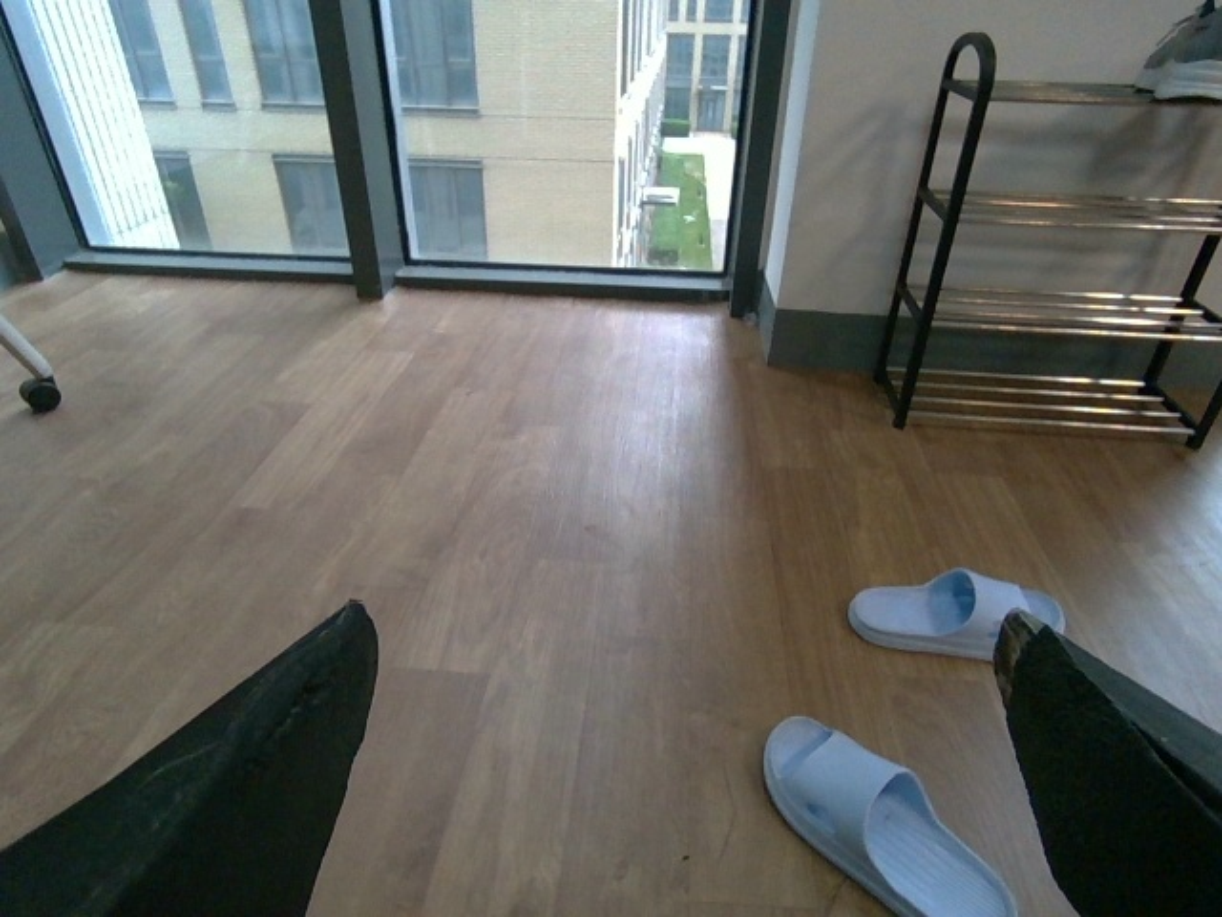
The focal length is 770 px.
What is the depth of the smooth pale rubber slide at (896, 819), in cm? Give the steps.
Physical size ≈ 8.7 cm
Endpoints: (852, 876), (921, 789)
Size in the image = √((921 − 852)² + (876 − 789)²) = 111 px
Depth = focal length × physical size / size in the image = 770 × 8.7 / 111 = 60.4 cm
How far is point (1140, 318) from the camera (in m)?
1.207
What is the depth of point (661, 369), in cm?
132.4
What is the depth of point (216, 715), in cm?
7.4
